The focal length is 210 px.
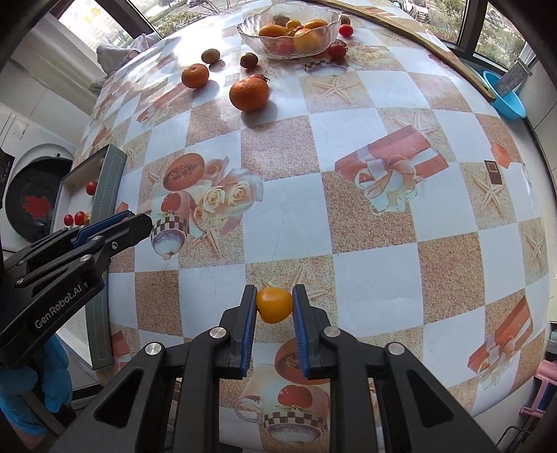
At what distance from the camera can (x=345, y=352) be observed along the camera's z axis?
63 millimetres

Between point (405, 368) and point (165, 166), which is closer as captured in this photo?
point (405, 368)

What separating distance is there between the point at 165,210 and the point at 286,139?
0.13m

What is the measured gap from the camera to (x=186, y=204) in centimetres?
18.7

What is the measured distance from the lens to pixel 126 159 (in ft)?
0.77

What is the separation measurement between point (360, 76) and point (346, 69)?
19 millimetres

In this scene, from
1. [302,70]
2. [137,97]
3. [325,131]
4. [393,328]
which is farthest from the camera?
[137,97]

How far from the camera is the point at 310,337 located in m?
0.07

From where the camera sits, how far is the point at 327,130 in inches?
6.47

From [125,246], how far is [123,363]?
0.586 ft

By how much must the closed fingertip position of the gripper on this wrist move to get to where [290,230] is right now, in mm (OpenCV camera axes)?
(12, -42, 28)

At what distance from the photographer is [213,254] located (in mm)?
171

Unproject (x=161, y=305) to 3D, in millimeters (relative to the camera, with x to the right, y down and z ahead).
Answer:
(-107, 64, 177)

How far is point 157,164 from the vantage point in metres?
0.21

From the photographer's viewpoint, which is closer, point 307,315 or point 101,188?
point 307,315

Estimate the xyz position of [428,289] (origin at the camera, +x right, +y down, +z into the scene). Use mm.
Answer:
(114, 37, 123)

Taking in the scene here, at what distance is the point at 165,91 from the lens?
243mm

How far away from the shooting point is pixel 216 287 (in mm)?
165

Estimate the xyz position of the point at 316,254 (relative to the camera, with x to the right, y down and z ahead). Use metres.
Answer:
(0.031, 0.011, 0.150)

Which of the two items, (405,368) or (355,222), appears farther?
(355,222)

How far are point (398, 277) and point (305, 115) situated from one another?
0.16m

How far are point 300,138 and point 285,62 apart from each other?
127mm

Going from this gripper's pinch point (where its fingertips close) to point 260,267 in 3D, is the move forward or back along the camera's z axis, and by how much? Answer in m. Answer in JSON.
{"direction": "forward", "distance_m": 0.030}

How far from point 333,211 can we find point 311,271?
4.7 centimetres

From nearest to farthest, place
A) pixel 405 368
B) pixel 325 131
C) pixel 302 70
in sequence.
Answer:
pixel 405 368, pixel 325 131, pixel 302 70

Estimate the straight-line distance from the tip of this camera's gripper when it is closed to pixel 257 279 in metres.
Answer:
0.03

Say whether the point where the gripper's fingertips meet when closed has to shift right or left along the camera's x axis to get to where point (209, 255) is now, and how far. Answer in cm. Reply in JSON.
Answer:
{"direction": "left", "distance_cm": 5.4}
